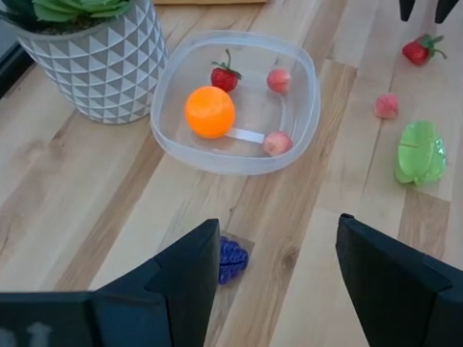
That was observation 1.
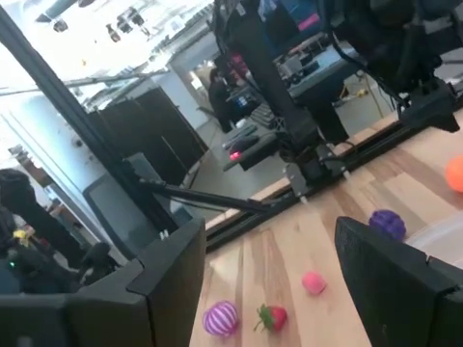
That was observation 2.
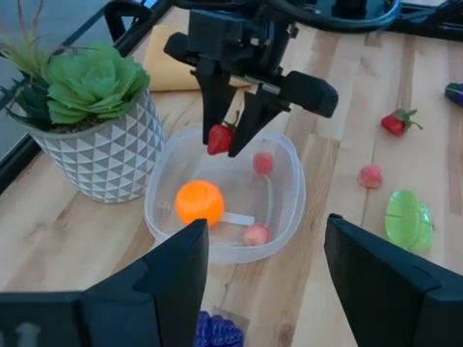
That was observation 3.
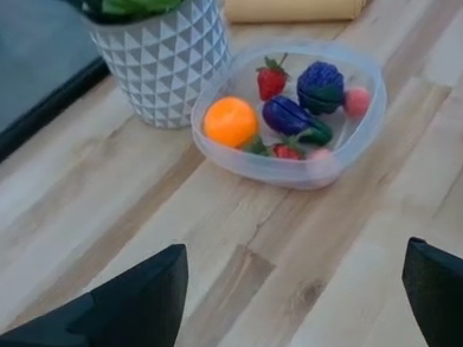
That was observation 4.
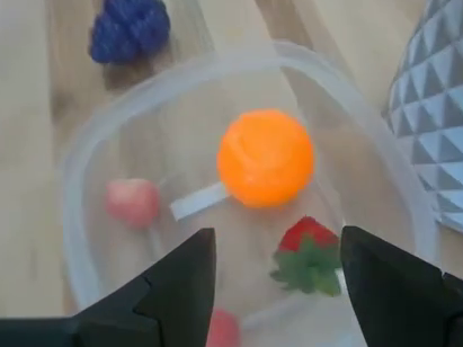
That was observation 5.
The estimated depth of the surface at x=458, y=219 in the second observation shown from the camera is 35 cm.
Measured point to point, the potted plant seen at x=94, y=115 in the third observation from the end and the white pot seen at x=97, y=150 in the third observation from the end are 3 cm apart.
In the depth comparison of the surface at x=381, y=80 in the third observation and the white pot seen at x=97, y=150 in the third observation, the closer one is the white pot seen at x=97, y=150 in the third observation.
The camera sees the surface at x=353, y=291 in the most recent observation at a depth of 9 cm.
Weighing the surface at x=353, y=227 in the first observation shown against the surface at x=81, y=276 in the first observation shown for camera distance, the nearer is the surface at x=353, y=227 in the first observation shown.
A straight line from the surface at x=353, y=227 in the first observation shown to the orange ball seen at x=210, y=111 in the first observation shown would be 25 cm long.
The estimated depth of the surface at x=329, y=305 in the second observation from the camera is 42 cm.
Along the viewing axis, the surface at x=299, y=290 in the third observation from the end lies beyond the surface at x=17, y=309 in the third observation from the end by 29 cm.
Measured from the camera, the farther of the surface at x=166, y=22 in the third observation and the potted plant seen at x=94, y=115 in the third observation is the surface at x=166, y=22 in the third observation.
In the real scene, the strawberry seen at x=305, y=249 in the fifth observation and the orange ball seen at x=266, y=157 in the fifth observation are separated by 5 cm, point to point.
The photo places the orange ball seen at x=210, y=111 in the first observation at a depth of 32 cm.
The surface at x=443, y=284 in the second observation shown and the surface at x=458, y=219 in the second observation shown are 37 cm apart.
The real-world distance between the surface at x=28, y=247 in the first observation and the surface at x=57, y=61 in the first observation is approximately 18 cm.
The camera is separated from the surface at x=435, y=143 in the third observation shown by 42 cm.
